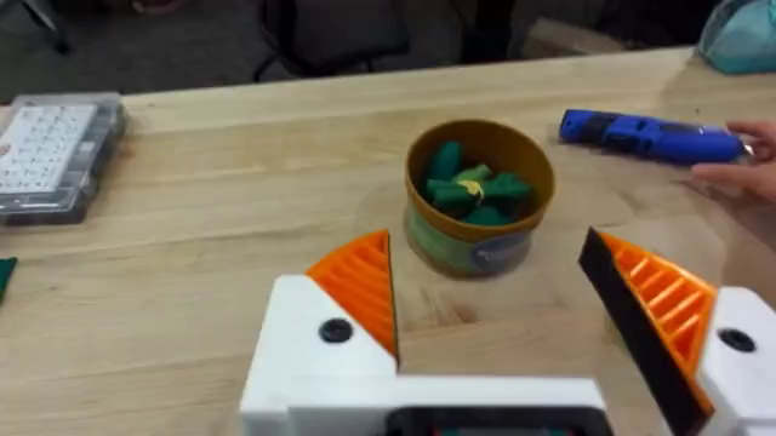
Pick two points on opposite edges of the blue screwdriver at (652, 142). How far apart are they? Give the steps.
True span ≈ 5.1 cm
Opposite edges: (650, 158), (657, 118)
Span in pixels = √((657 − 650)² + (158 − 118)²) = 41 px
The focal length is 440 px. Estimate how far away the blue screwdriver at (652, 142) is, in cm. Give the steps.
Depth = focal length × true span / span in pixels = 440 × 5.1 / 41 = 54.7 cm
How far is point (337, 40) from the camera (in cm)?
103.3
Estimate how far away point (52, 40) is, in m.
1.98
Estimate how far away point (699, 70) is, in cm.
59.5
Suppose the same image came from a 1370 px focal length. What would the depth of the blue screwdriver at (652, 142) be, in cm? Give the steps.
Depth = focal length × true span / span in pixels = 1370 × 5.1 / 41 = 170.4 cm
